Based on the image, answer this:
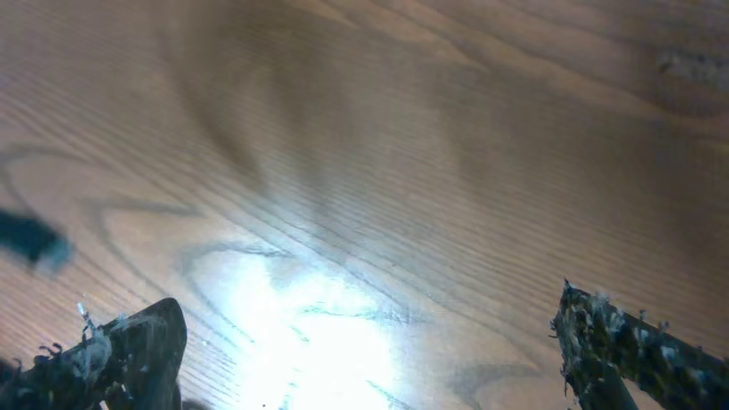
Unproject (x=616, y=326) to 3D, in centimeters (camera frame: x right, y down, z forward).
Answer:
(5.2, 2.5, 7.4)

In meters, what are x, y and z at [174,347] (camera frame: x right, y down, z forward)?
(-0.046, 0.036, 0.091)

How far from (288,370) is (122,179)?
0.213 m

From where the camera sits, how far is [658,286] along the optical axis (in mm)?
241

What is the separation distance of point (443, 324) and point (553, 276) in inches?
3.24

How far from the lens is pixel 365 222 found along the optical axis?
276 millimetres

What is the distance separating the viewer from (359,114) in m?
0.278

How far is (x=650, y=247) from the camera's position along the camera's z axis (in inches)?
9.54

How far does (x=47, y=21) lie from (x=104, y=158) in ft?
0.456

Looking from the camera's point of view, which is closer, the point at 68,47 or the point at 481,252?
the point at 481,252

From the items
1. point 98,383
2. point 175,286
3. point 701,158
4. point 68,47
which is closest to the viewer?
point 98,383

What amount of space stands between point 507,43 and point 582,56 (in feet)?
0.167

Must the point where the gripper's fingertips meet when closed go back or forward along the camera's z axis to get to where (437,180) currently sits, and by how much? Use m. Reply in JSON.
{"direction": "forward", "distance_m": 0.173}

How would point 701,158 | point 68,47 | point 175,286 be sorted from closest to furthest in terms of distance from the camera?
point 701,158 → point 175,286 → point 68,47

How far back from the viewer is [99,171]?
0.318 meters

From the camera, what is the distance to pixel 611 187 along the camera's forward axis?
0.811 feet

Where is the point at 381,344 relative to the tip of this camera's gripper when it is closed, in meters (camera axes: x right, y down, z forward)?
(0.015, 0.070, 0.178)

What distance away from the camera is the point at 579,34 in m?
0.252

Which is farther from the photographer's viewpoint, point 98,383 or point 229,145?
point 229,145

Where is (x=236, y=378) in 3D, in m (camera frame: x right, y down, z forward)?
(-0.100, 0.140, 0.294)

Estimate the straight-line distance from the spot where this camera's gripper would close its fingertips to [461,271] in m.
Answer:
0.184

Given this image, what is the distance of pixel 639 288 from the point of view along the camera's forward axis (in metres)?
0.243

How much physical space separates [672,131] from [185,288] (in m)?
0.374

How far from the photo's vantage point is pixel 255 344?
0.291 metres

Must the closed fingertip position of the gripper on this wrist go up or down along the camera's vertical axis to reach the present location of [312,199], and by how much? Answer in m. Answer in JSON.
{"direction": "up", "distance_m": 0.038}

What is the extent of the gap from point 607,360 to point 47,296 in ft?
1.377

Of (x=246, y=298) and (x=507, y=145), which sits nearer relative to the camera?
(x=507, y=145)
